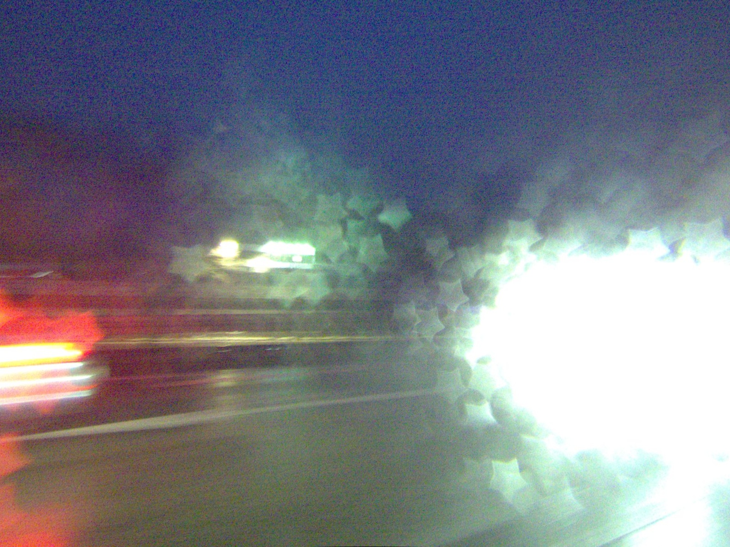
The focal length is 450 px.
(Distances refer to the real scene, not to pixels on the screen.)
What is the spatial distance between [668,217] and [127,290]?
128ft

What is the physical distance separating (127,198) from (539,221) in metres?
46.7

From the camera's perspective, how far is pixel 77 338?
3.77 metres

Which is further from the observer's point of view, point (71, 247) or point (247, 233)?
point (247, 233)

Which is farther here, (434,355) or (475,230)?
(475,230)

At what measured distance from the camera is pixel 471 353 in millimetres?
8794

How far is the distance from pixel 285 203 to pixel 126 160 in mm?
8225

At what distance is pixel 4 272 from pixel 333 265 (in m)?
32.2

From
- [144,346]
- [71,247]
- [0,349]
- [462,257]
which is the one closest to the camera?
[0,349]

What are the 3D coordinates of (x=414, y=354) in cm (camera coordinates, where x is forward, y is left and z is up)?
(907, -99, -158)

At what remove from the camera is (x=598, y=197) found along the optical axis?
5.73 metres

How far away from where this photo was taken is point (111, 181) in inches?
854

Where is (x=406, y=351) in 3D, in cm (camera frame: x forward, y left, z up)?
(938, -87, -157)

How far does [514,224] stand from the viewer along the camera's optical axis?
3408 cm

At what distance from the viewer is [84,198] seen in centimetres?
2144

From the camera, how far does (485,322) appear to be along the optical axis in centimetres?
1046

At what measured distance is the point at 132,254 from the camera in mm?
22784

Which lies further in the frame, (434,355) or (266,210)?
(266,210)

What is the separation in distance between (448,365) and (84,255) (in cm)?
2130

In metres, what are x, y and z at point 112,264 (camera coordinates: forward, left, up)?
(21.36, 11.96, 0.41)

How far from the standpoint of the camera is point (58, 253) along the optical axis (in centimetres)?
2063

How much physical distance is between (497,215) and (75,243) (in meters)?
27.7

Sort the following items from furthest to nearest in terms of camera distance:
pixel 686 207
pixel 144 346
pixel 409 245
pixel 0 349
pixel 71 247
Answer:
pixel 409 245, pixel 686 207, pixel 71 247, pixel 144 346, pixel 0 349
